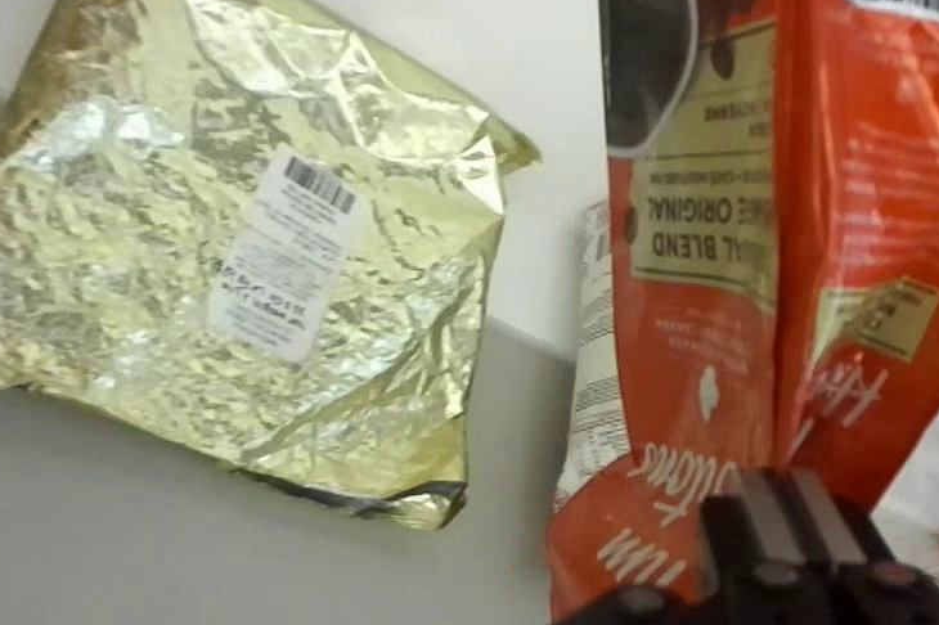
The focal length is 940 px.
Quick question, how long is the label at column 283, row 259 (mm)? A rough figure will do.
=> 110
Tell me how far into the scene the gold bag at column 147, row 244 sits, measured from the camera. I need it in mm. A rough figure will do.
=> 464
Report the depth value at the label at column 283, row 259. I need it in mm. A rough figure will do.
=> 509
